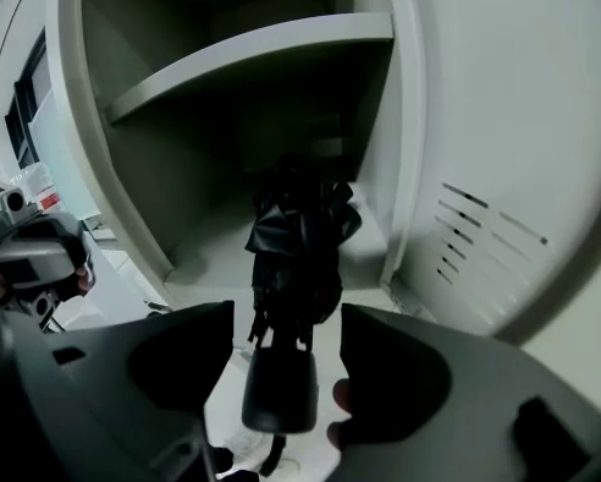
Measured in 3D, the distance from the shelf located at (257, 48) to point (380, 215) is 8.4 inches.
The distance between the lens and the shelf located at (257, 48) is 3.5 inches.
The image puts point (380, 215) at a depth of 8.6 inches.
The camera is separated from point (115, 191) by 4.9 inches.
